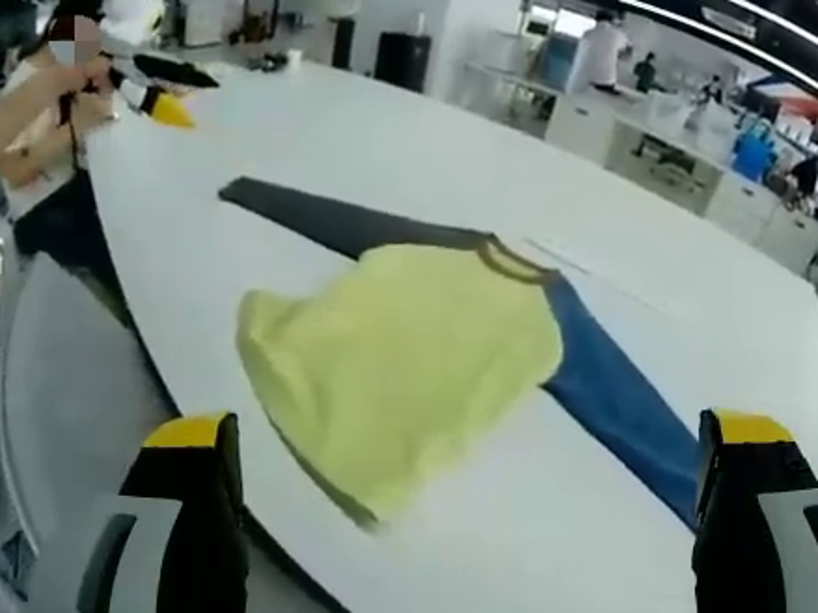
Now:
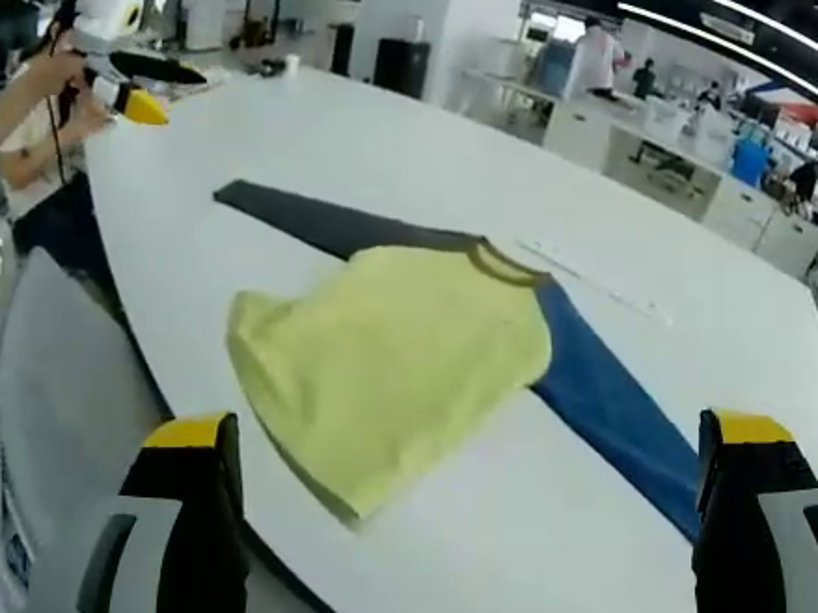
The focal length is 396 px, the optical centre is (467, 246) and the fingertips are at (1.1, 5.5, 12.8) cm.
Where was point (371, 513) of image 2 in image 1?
[389, 515]
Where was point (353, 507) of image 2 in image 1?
[371, 510]
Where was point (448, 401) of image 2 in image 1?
[462, 402]
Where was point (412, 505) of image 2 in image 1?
[429, 507]
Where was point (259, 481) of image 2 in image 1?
[275, 486]
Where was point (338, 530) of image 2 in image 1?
[355, 532]
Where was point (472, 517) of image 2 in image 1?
[489, 517]
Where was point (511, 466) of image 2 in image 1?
[526, 466]
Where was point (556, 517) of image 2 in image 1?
[571, 516]
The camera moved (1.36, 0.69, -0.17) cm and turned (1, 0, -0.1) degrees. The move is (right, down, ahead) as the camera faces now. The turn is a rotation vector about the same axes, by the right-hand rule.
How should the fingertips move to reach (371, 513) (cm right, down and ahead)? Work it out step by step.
Same point in image 1: (389, 515)
Lens distortion: too large to triangulate
Depth by eye ≈ 25.8 cm
Right of the camera ≈ -7.7 cm
Down from the camera ≈ 21.5 cm
From the fingertips = (right, down, depth) - fingertips = (-7.7, 21.5, 25.8) - (1.1, 5.5, 12.8) = (-8.8, 16.0, 13.0) cm
Between the fingers? no
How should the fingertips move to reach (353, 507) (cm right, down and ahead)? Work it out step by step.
Same point in image 1: (371, 510)
Lens distortion: too large to triangulate
Depth by eye ≈ 25.2 cm
Right of the camera ≈ -9.0 cm
Down from the camera ≈ 20.6 cm
From the fingertips = (right, down, depth) - fingertips = (-9.0, 20.6, 25.2) - (1.1, 5.5, 12.8) = (-10.1, 15.1, 12.4) cm
Between the fingers? no
